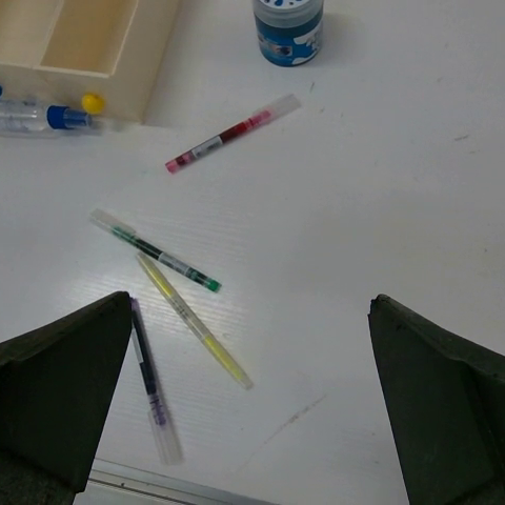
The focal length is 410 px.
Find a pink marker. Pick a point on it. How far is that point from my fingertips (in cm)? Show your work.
Where the fingertips would meet: at (248, 302), depth ≈ 14.9 cm
Pink marker: at (284, 105), depth ≈ 40.3 cm
Ahead = object depth − fingertip depth = 40.3 − 14.9 = 25.4 cm
Right of the fingertips ≈ 2.5 cm
Down from the fingertips ≈ -16.0 cm
Distance = √(ahead² + right² + down²) = √(25.4² + 2.5² + (-16.0)²) = 30.1 cm
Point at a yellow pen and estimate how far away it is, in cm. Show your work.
Position in the image: (156, 276)
Edges: (137, 255), (249, 388)
Apparent size = √((249 − 137)² + (388 − 255)²) = 174 px
Physical size ≈ 15.5 cm
Distance from the camera = focal length × physical size ÷ apparent size = 410 × 15.5 ÷ 174 = 36.5 cm
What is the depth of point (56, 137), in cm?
42.0
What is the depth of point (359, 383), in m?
0.334
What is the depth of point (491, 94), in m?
0.384
